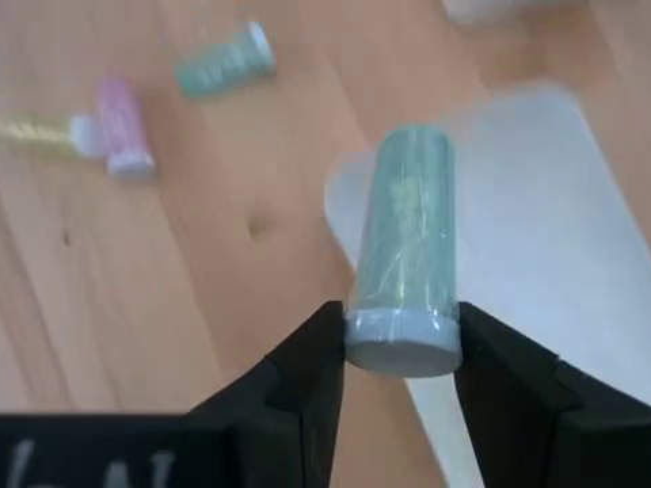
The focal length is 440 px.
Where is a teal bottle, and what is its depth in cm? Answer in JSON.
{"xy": [403, 244], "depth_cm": 9.9}
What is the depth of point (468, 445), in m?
0.276
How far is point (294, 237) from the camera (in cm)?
28.5
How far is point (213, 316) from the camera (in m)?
0.279
